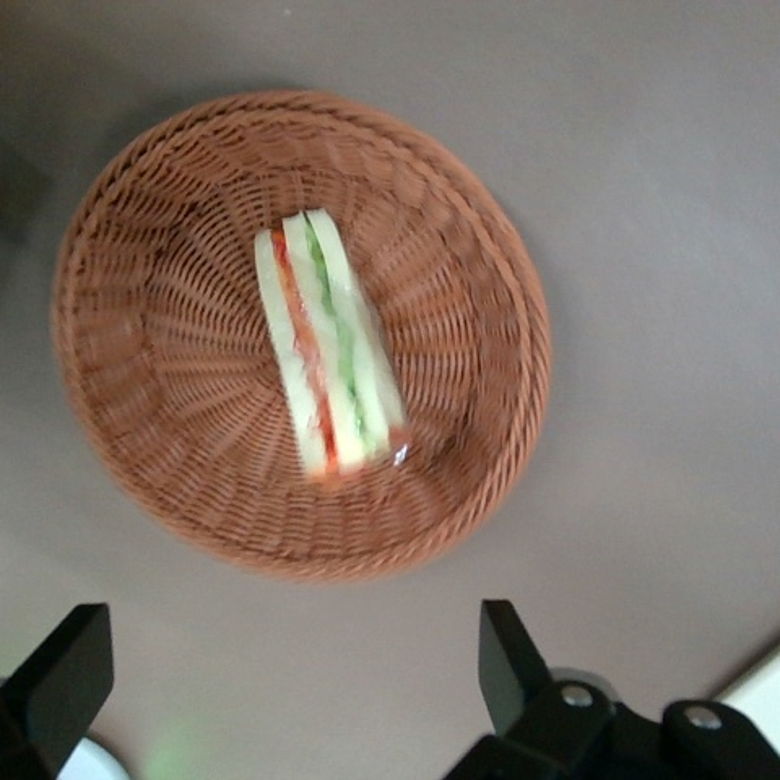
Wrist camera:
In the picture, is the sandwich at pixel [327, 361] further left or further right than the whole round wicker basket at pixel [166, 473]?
right
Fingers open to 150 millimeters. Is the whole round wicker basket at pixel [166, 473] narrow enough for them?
nope
